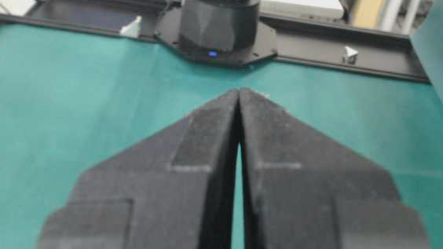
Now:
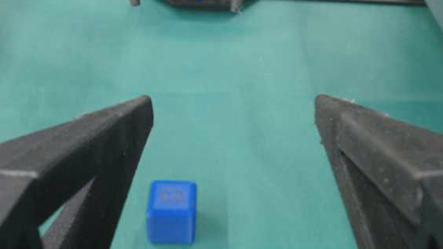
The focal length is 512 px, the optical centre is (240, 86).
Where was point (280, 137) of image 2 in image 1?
hidden
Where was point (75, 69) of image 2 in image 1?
[87, 111]
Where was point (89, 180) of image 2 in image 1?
on the gripper
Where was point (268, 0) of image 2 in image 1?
[278, 63]
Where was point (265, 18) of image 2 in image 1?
[275, 81]
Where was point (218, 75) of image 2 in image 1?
hidden
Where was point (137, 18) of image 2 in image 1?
[153, 68]
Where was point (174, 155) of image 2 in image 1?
hidden
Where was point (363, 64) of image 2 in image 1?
[367, 134]
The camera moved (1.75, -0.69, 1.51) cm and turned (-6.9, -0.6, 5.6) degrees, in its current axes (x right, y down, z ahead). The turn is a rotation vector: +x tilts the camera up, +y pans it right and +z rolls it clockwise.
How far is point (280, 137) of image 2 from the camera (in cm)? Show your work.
In image 1: hidden, so can't triangulate
Depth ~ 54.5 cm
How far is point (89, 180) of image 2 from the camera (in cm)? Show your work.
In image 1: it moves with the camera, so can't triangulate
Depth ~ 11.0 cm
